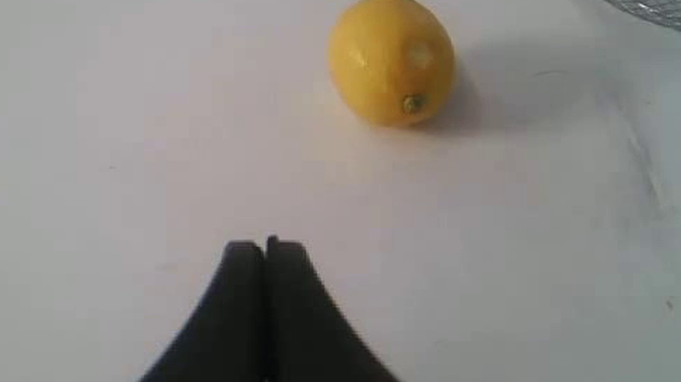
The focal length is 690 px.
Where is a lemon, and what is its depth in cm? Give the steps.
Pixel: (394, 59)
Opposite edges: (329, 61), (456, 61)
Span in the image = 456 - 329 = 127 px
Actual span: about 5.4 cm
Depth = focal length * actual span / span in the image = 690 * 5.4 / 127 = 29.3 cm
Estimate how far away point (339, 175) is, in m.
0.300
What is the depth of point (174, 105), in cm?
34.9
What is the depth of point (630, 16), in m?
0.361
